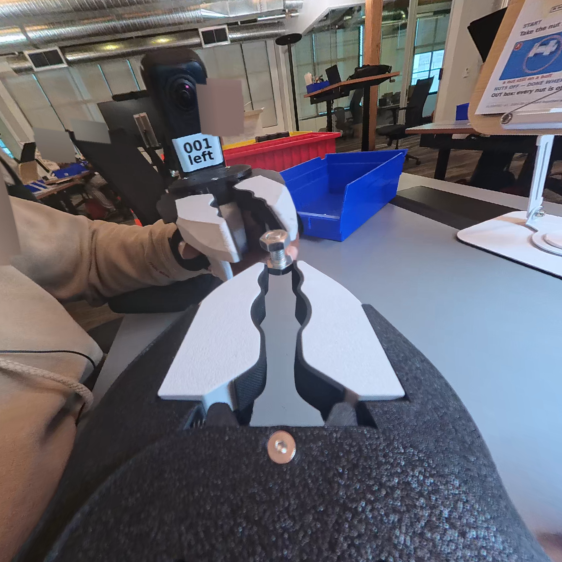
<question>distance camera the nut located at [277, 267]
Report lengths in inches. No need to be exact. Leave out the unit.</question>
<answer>5</answer>
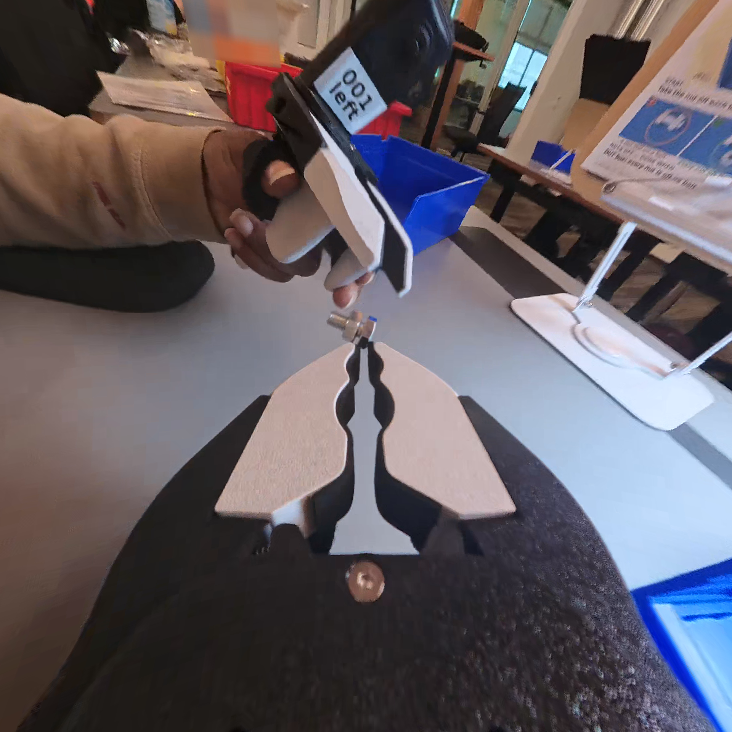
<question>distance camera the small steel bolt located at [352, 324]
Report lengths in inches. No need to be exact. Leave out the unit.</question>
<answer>5</answer>
